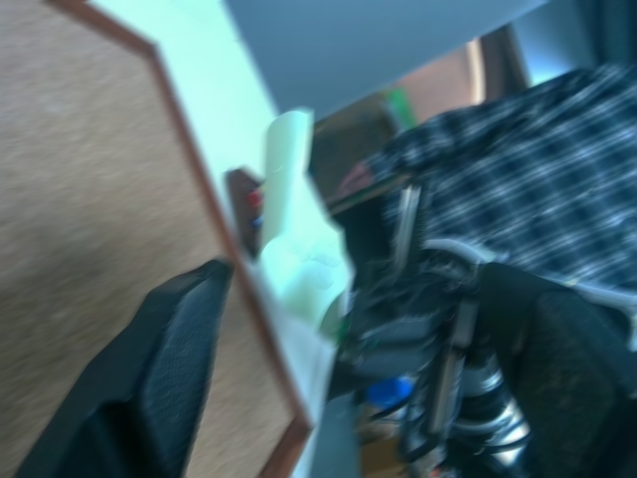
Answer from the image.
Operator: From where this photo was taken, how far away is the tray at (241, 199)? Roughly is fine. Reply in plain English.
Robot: The tray at (241, 199) has a depth from the camera of 33 centimeters.
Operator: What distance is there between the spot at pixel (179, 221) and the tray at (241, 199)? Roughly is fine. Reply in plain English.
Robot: Measured in 3D, the distance from the spot at pixel (179, 221) to the tray at (241, 199) is 10 centimeters.
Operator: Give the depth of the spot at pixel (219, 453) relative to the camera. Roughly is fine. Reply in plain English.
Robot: Seen from the camera, the spot at pixel (219, 453) lies at a depth of 18 centimeters.
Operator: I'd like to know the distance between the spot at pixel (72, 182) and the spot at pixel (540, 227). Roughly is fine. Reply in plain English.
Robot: Measured point to point, the spot at pixel (72, 182) and the spot at pixel (540, 227) are 79 centimeters apart.
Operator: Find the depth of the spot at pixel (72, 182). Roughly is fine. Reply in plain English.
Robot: In camera coordinates, the spot at pixel (72, 182) has a depth of 16 centimeters.
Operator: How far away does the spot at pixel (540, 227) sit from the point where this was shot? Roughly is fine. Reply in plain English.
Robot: The spot at pixel (540, 227) has a depth from the camera of 74 centimeters.
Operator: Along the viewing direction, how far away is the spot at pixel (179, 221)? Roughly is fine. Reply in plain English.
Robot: The spot at pixel (179, 221) lies at roughly 22 centimeters from the camera.
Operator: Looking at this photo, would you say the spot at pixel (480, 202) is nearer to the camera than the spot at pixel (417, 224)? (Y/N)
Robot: N.
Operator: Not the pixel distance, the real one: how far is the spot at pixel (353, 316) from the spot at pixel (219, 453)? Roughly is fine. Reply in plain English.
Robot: Taking depth into account, the spot at pixel (353, 316) and the spot at pixel (219, 453) are 12 centimeters apart.
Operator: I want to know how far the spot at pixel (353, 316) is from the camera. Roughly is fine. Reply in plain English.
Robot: The camera depth at the spot at pixel (353, 316) is 11 centimeters.
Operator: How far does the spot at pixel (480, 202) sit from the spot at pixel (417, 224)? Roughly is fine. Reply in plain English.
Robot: The straight-line distance between the spot at pixel (417, 224) and the spot at pixel (480, 202) is 66 centimeters.
